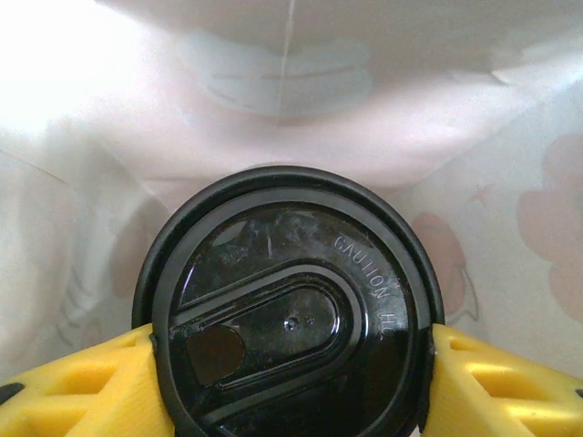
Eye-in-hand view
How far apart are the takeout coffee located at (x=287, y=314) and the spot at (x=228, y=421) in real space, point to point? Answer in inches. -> Approximately 1.1 inches.
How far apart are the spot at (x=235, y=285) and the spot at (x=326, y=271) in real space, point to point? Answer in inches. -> Approximately 0.9 inches.
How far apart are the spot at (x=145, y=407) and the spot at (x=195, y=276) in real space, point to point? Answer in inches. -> Approximately 1.2 inches.
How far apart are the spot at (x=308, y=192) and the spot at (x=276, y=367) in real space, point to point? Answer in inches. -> Approximately 1.7 inches.
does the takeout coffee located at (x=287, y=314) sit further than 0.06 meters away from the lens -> yes
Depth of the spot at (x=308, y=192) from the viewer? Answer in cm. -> About 9.1 centimeters.
